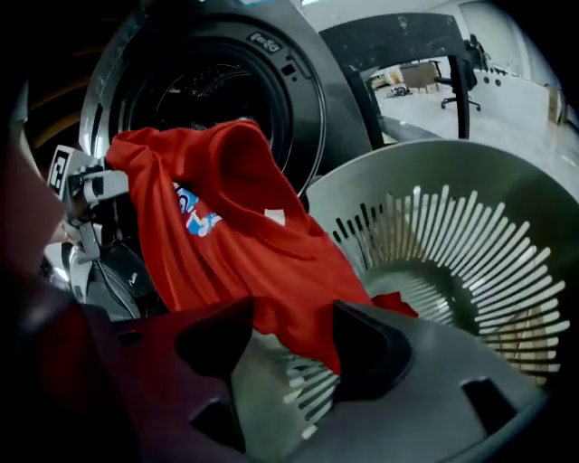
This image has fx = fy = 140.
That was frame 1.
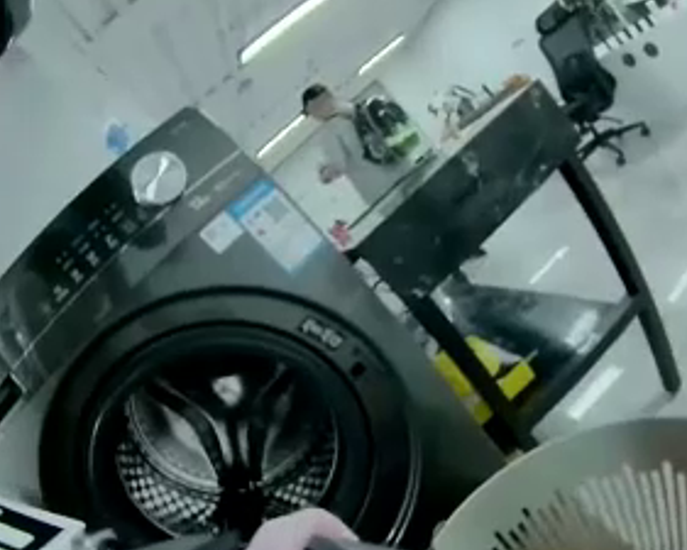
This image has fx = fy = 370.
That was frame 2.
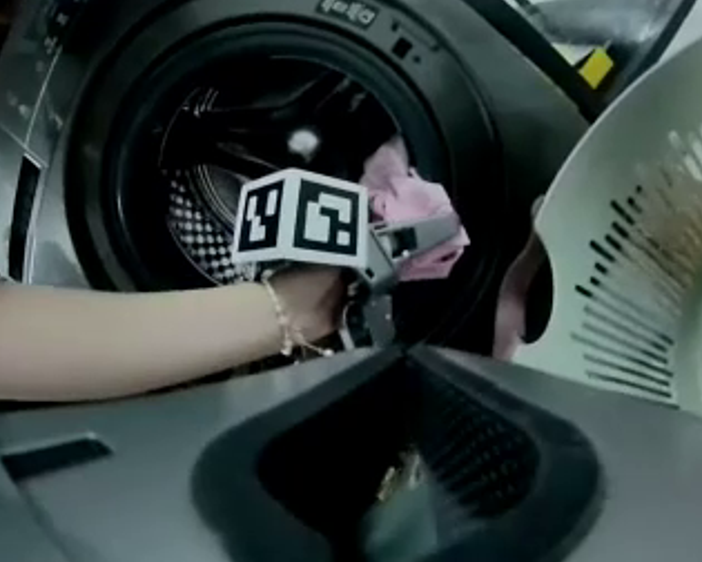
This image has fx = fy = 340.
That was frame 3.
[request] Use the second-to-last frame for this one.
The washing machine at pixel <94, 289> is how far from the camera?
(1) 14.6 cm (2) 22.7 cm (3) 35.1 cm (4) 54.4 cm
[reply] (3) 35.1 cm
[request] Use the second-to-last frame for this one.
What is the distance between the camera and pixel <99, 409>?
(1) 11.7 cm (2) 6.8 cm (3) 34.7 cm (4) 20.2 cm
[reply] (3) 34.7 cm
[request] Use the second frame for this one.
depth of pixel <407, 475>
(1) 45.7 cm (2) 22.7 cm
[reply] (1) 45.7 cm
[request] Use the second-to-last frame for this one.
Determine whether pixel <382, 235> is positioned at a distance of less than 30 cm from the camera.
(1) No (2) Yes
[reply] (1) No
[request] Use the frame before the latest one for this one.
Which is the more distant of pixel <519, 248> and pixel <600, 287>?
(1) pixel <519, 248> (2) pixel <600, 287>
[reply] (1) pixel <519, 248>
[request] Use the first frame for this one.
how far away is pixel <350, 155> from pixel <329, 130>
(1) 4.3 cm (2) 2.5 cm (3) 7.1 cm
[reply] (3) 7.1 cm
